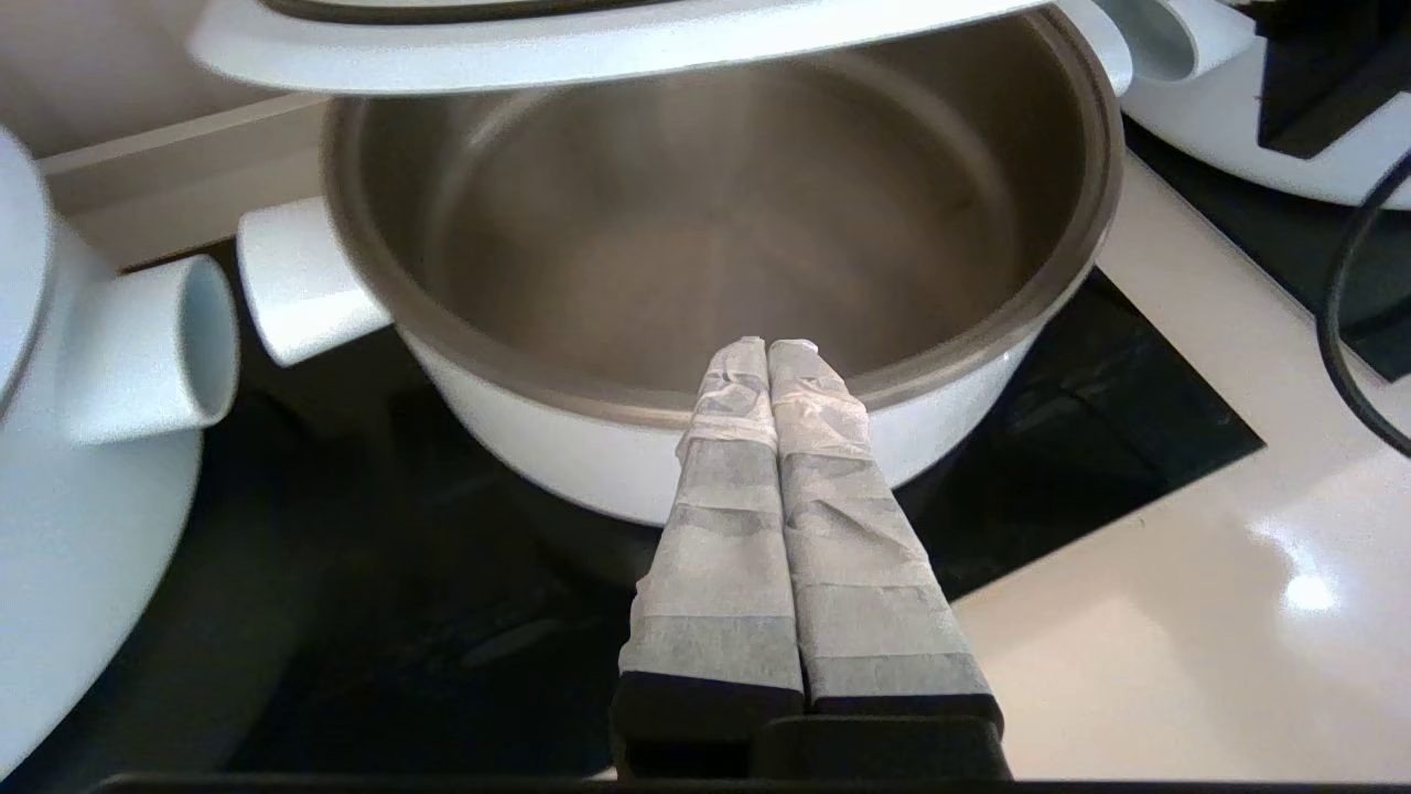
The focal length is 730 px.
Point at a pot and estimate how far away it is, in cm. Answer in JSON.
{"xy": [844, 196], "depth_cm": 40.2}
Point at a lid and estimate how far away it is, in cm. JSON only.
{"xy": [305, 45], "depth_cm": 15.9}
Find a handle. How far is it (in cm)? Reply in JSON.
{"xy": [315, 310], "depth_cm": 27.4}
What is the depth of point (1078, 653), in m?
0.311
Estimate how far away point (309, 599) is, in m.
0.305
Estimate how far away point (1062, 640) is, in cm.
31.3
